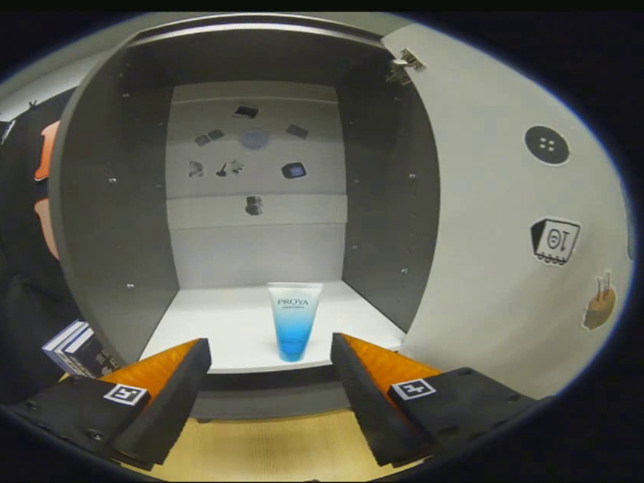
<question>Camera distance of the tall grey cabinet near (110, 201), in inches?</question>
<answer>8.5</answer>
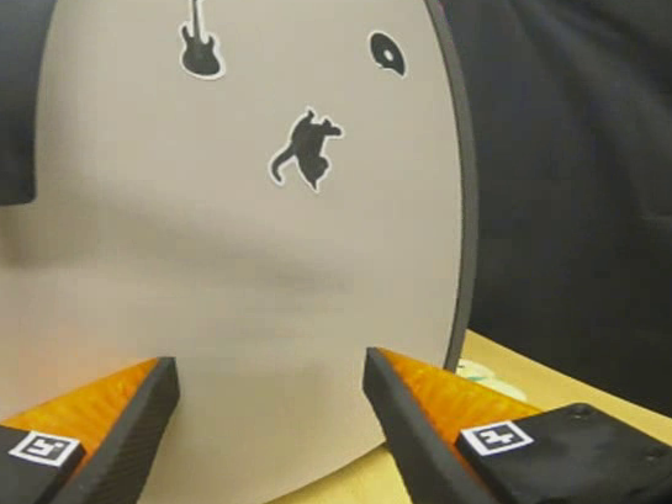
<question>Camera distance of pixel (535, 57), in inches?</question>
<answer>40.0</answer>
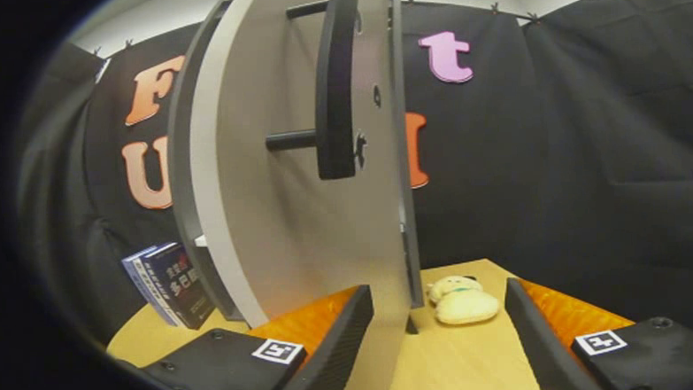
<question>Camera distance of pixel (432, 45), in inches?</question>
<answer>37.5</answer>
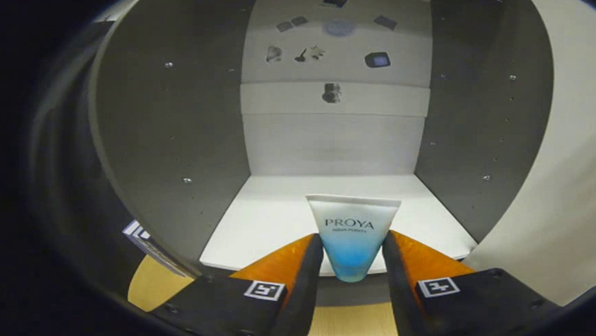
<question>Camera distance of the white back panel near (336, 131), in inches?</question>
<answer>18.1</answer>
